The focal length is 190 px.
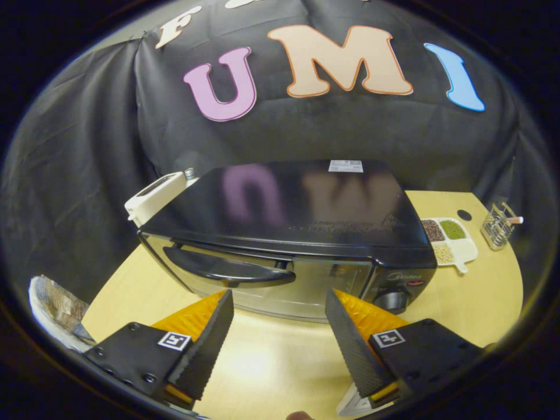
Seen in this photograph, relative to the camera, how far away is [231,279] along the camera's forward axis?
5.33 inches

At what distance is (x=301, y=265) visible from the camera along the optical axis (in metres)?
0.136

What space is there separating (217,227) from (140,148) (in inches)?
32.25

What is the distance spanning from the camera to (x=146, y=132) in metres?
0.630

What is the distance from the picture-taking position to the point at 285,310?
218 mm

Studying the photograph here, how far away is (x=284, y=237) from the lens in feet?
0.489

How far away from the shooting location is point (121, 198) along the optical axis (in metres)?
0.588

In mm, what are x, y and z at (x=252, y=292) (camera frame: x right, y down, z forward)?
(-31, 107, 196)

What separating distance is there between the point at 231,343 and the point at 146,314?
0.725 ft

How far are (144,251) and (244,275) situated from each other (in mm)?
507

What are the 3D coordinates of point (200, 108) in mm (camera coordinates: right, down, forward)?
(-299, -444, 585)

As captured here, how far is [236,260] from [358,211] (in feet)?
0.386

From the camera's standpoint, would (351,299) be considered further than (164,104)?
No

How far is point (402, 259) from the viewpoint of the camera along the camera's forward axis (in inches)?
4.28

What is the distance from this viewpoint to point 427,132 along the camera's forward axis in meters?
0.378

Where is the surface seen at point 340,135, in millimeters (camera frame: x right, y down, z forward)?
(180, -255, 510)

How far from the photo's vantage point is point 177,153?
74.1 cm

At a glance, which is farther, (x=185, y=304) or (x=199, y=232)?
(x=185, y=304)

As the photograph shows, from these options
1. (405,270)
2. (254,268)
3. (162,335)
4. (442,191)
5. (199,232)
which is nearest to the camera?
(162,335)

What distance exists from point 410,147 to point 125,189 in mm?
1048

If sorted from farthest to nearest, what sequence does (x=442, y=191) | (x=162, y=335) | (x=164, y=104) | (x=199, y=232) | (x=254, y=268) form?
1. (x=164, y=104)
2. (x=442, y=191)
3. (x=199, y=232)
4. (x=254, y=268)
5. (x=162, y=335)

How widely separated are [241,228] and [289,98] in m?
0.512

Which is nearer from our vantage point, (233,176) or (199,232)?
(199,232)
